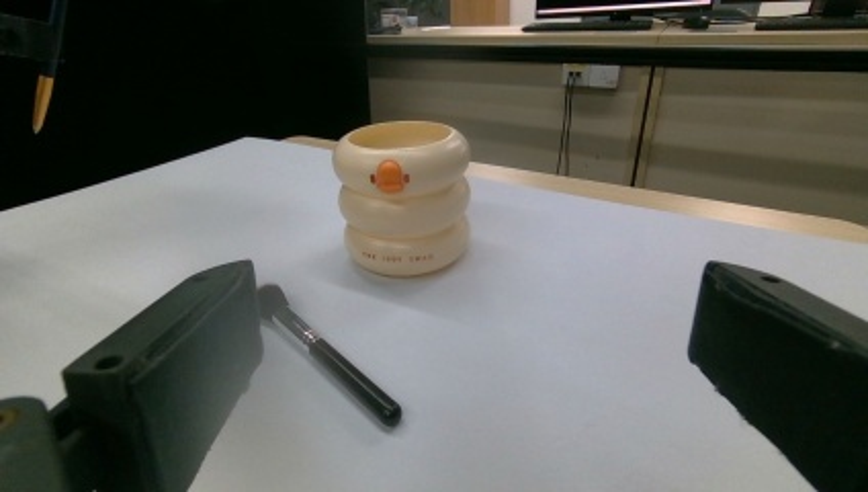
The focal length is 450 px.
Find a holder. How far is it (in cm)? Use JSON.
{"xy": [402, 193], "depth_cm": 29.9}
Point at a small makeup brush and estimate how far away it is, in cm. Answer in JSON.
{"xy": [328, 355], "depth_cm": 25.4}
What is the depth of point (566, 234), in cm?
39.1
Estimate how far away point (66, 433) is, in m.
0.055
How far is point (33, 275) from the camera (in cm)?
36.7
